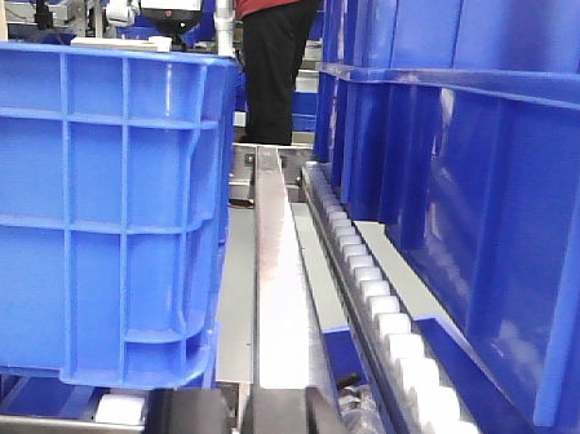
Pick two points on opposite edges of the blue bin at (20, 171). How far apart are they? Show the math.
True span: about 16.2 cm
Edges: (8, 374), (29, 45)
Apparent span = sqrt((29 - 8)^2 + (374 - 45)^2) = 330 px
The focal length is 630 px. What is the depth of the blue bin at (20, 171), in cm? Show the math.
Distance = focal length * true span / apparent span = 630 * 16.2 / 330 = 30.9 cm
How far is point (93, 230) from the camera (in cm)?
29.3
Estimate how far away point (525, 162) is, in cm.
33.6
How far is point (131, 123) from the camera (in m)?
0.273
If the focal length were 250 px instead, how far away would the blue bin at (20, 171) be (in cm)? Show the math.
Distance = focal length * true span / apparent span = 250 * 16.2 / 330 = 12.3 cm
